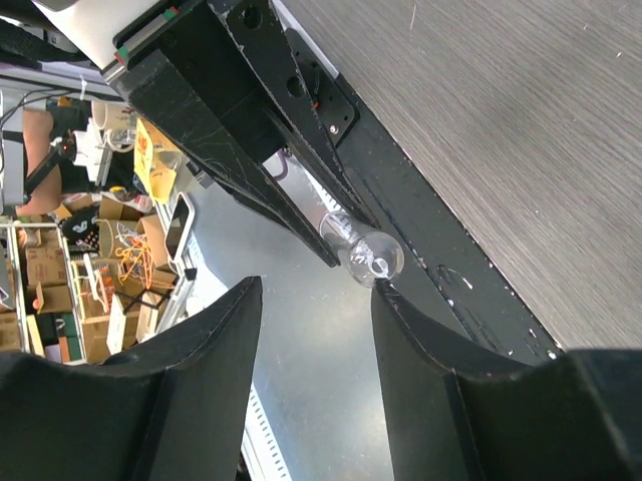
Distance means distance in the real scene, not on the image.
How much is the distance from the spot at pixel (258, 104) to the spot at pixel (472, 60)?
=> about 25.8 cm
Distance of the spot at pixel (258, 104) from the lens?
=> about 19.7 cm
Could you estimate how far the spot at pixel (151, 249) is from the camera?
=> about 292.1 cm
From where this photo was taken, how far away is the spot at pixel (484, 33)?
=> about 35.3 cm
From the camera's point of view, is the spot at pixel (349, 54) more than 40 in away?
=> no
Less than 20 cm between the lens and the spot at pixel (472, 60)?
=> no
